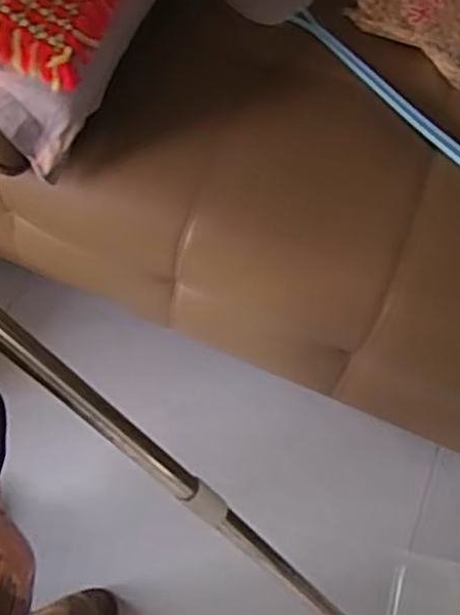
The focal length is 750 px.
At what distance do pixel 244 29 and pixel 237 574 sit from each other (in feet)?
2.733

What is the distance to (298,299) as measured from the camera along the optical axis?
1111mm

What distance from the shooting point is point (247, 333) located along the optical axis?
1.171 meters

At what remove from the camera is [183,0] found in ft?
3.510

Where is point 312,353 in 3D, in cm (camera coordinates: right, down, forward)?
(12.3, 6.4, 113.7)

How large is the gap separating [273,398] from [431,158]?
56.3 centimetres

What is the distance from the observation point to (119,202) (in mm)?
1060

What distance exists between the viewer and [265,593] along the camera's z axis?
3.959ft

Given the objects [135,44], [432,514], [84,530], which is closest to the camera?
[135,44]

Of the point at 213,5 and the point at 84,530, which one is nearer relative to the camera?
the point at 213,5

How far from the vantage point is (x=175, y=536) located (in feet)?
4.076

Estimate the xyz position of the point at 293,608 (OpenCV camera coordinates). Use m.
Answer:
(0.094, 0.444, 1.202)

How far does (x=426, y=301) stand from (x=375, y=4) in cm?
44.4

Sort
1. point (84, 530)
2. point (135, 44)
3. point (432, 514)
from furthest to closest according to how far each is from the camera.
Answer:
point (432, 514) → point (84, 530) → point (135, 44)

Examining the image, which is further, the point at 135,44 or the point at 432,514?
the point at 432,514

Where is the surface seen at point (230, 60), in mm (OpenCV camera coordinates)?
(0, -361, 1058)

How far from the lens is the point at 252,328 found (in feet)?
3.798

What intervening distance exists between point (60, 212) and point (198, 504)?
63.3 centimetres

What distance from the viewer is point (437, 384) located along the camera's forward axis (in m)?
1.080

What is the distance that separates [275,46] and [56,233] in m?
0.433

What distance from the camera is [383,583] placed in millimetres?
1246

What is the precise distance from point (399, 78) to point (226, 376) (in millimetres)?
617

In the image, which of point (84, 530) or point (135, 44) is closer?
point (135, 44)
